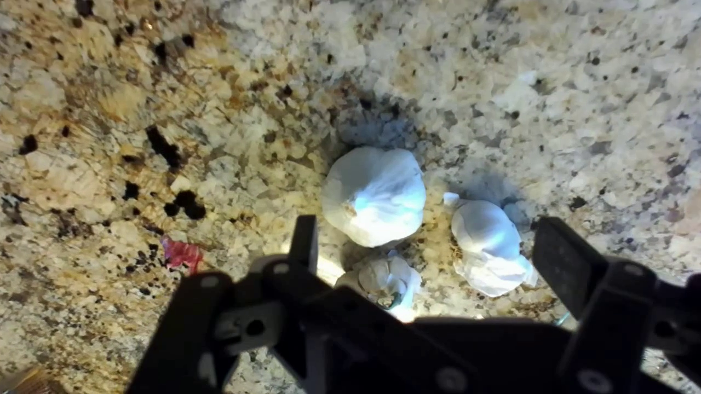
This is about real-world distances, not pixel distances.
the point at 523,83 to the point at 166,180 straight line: 22.8 cm.
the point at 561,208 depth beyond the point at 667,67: 3.7 cm.
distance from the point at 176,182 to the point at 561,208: 24.9 cm.
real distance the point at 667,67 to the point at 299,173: 21.5 cm.
